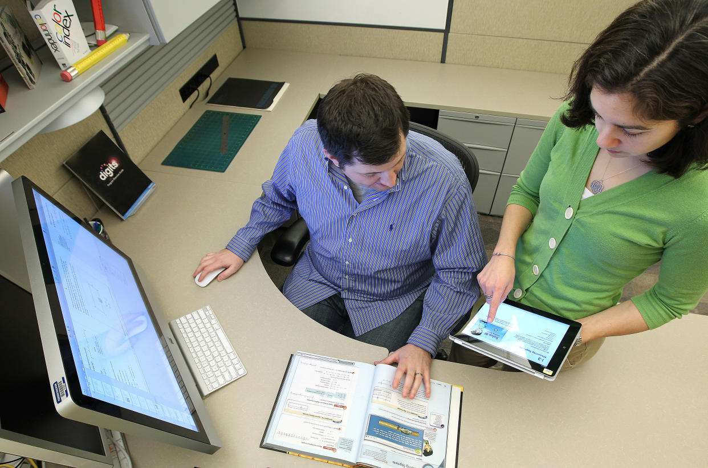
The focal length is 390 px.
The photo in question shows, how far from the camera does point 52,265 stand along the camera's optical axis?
2.25 ft

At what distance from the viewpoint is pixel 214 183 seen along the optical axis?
1.49 meters

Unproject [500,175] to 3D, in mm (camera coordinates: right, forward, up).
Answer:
(789, 2121, 315)

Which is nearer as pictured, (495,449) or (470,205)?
(495,449)

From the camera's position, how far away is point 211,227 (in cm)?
133

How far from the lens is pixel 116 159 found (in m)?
1.38

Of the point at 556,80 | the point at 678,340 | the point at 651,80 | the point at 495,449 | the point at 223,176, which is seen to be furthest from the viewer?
the point at 556,80

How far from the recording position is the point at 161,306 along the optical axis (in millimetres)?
1113

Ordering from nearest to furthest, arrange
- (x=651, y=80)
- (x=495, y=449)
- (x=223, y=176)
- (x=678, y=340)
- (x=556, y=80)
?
(x=651, y=80) < (x=495, y=449) < (x=678, y=340) < (x=223, y=176) < (x=556, y=80)

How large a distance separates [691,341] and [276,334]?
1072mm

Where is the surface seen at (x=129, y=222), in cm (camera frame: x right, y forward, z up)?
(-77, 135, 4)

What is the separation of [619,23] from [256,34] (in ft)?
6.70

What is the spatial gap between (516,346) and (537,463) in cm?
24

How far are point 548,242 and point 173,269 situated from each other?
1053 mm

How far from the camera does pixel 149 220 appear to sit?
1.36 m

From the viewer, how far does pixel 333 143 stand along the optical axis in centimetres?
94

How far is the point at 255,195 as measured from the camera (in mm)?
1446

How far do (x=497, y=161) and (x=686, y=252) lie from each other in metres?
1.39

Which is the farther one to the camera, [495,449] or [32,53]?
[32,53]

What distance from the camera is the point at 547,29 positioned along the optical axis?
1.91 metres

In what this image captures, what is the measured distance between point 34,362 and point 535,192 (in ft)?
4.05

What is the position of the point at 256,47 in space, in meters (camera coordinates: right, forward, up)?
(-0.57, 2.30, 1.09)

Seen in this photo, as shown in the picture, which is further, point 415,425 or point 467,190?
point 467,190
